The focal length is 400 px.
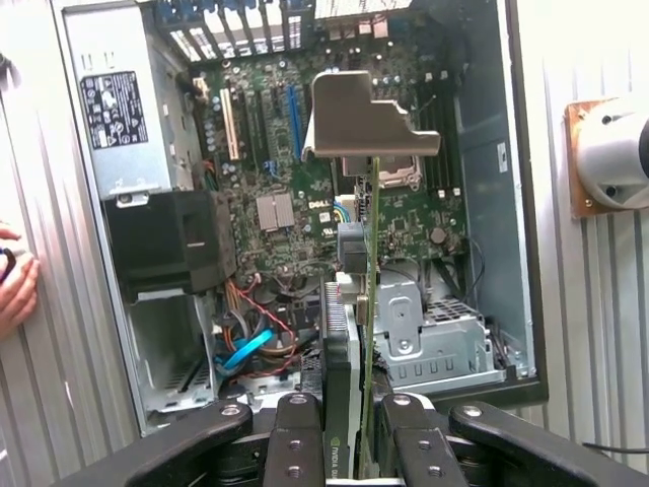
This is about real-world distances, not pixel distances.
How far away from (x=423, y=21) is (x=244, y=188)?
300 millimetres

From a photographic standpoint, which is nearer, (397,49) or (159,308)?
(159,308)

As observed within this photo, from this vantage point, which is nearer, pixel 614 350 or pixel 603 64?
pixel 603 64

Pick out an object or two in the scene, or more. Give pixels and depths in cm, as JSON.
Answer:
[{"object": "gpu", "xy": [344, 345], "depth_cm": 12.7}, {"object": "computer case", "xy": [488, 162], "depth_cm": 45.1}, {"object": "motherboard", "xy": [264, 172], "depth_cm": 51.4}]

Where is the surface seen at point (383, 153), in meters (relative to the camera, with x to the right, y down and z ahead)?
(0.016, -0.025, 0.108)

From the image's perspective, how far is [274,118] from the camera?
0.508 m

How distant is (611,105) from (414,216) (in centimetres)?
30.6

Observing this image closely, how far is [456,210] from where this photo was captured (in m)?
0.533

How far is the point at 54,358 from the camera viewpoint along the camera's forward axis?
0.546 metres

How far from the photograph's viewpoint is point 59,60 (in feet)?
1.158

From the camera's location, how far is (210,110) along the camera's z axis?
501mm

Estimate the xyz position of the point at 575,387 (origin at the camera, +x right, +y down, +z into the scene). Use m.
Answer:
(0.379, 0.209, 0.594)

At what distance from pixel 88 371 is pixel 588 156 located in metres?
0.744

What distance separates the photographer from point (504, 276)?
0.442 meters

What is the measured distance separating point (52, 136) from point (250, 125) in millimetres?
262

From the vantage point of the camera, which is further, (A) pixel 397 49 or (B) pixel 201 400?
(A) pixel 397 49

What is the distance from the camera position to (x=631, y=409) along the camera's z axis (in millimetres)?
605

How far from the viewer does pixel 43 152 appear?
51.6cm
